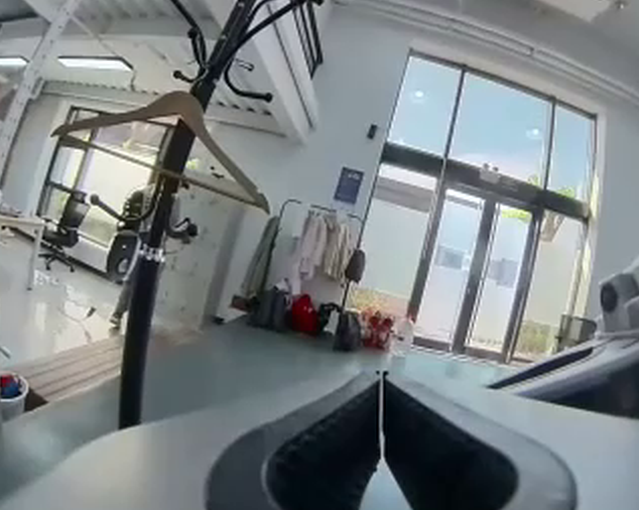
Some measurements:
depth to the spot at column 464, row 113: 4.00 m
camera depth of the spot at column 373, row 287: 4.16 m
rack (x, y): column 142, row 305
